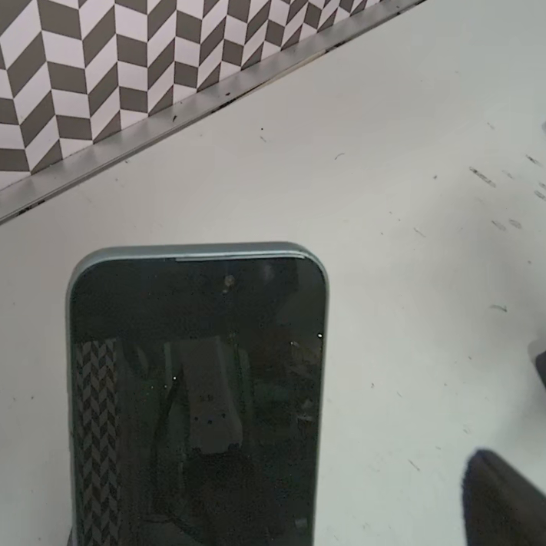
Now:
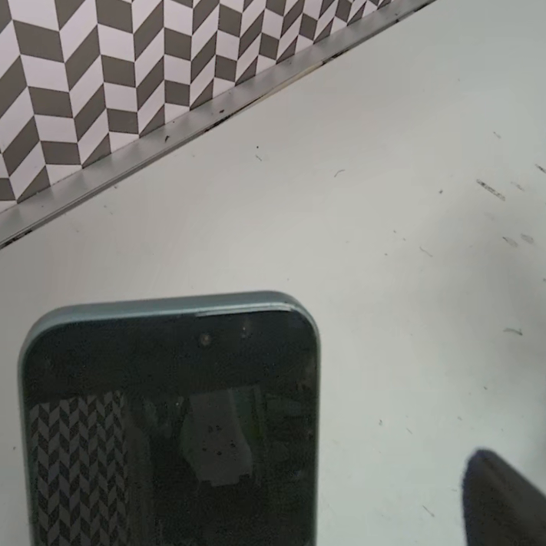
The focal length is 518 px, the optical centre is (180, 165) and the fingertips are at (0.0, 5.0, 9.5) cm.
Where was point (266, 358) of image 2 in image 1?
[282, 301]
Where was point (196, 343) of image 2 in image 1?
[221, 285]
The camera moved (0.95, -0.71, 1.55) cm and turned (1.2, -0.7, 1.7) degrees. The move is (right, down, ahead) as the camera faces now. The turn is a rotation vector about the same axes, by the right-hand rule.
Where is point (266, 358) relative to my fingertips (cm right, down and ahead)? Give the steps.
Match in image 1: (282, 301)
Lens distortion: small
Without the rotation = (282, 301) rotated by (-1.2, 0.7, -1.7) degrees = (293, 310)
Disparity in y = 310 - 358 = -48 px
Pixels from centre = 310 - 165 = 145 px
Depth = (focal length · move down - pixels from centre · move ahead) / disparity = (518 · (-0.71) - 145 · 1.55) / (-48) = (-367.78 - 224.75) / (-48) = -592.53 / (-48) = 12.3 cm
Right of the camera ≈ 2.0 cm
Down from the camera ≈ 4.3 cm
Offset = (right, down, depth) - fingertips = (2.0, 4.3, 12.3) - (0.0, 5.0, 9.5) = (2.0, -0.7, 2.8) cm
If I closed now, would that point be between the fingertips? no
